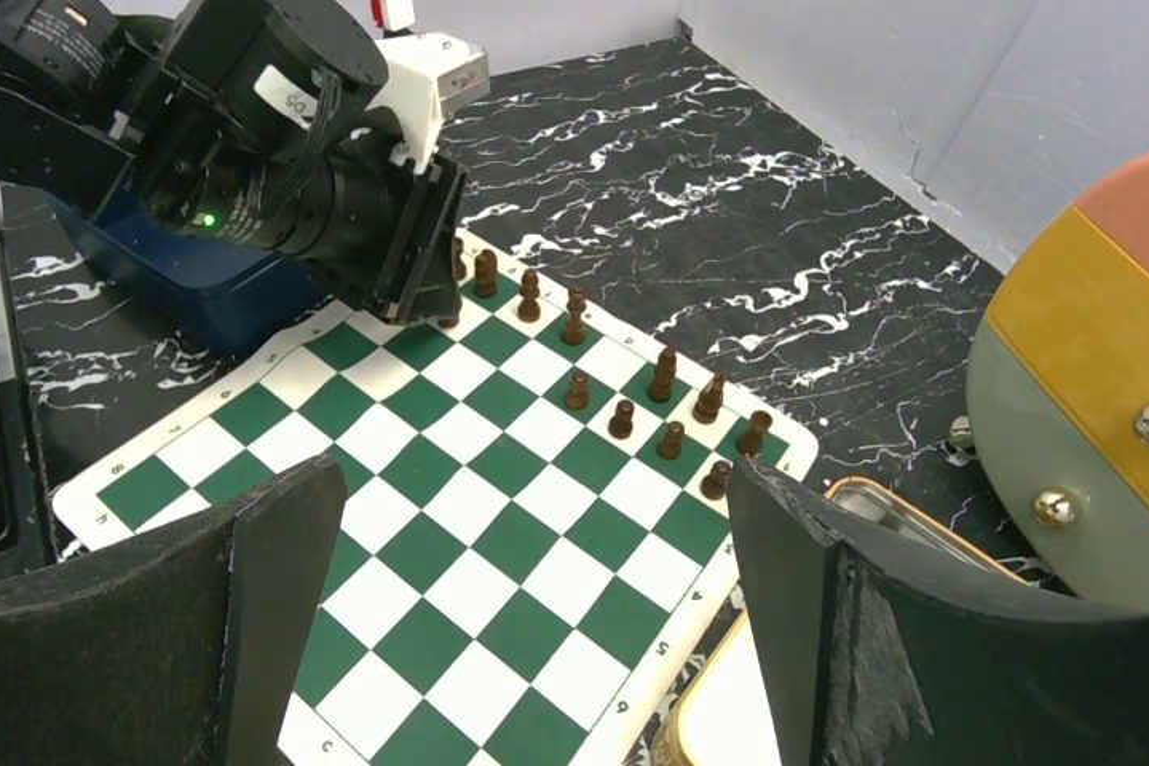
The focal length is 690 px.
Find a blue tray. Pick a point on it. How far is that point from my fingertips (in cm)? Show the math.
Where the fingertips would meet: pixel (531, 472), depth ≈ 14.9 cm
Blue tray: pixel (225, 291), depth ≈ 42.7 cm
Forward = object depth - fingertip depth = 42.7 - 14.9 = 27.8 cm
Right of the fingertips ≈ -20.4 cm
Down from the fingertips ≈ -7.9 cm
Straight-line distance = sqrt(forward^2 + right^2 + down^2) = sqrt(27.8^2 + (-20.4)^2 + (-7.9)^2) = 35.4 cm
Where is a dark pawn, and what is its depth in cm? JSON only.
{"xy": [709, 399], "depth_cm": 44.1}
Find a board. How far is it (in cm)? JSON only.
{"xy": [530, 581], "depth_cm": 37.8}
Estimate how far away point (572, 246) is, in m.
0.559
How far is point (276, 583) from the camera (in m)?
0.116
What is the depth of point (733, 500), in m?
0.147
